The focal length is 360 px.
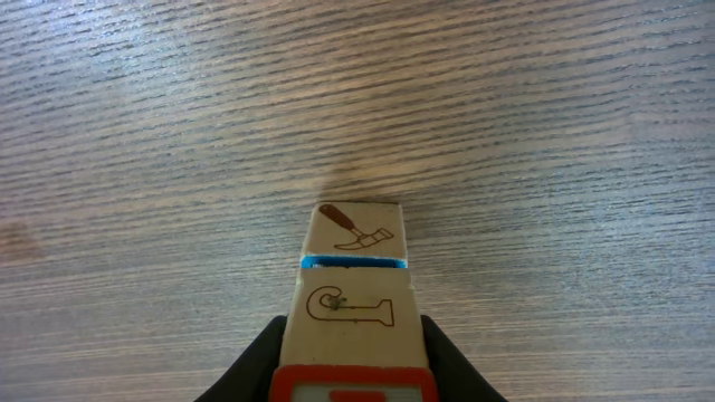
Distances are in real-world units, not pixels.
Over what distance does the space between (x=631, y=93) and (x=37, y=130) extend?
18.4 cm

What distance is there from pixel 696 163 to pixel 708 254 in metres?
0.04

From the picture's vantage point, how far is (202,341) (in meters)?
0.16

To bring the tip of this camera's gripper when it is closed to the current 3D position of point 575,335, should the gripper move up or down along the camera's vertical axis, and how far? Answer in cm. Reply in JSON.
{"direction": "down", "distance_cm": 2.2}

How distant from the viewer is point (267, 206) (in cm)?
12.7

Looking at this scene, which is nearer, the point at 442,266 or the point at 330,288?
the point at 330,288

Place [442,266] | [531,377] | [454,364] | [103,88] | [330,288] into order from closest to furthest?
[454,364]
[330,288]
[103,88]
[442,266]
[531,377]

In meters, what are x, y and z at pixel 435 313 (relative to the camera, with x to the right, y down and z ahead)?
(0.033, 0.046, 0.148)

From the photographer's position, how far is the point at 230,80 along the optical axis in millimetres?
107

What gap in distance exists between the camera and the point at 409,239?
131 millimetres

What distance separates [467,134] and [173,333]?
0.15 metres

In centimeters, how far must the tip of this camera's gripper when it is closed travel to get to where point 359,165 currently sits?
5.1

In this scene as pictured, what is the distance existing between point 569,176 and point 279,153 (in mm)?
93

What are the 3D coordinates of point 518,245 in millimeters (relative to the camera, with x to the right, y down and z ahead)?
(59, 16, 129)

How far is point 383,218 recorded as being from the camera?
0.375 feet

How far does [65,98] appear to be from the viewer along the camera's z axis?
113mm

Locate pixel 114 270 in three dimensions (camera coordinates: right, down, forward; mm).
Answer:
(-98, 29, 147)

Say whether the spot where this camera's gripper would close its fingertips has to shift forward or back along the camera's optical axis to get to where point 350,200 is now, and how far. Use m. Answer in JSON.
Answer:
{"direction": "forward", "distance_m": 0.030}

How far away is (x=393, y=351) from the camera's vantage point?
7.4 centimetres

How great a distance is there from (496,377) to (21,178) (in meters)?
0.21

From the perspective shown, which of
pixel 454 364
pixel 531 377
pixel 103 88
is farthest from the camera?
pixel 531 377

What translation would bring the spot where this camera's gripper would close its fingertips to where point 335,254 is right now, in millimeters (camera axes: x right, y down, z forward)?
(-5, -20, 4)

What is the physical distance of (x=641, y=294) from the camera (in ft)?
0.45

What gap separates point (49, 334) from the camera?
0.17 metres

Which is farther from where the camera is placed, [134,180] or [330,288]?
[134,180]

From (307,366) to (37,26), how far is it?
12.0cm
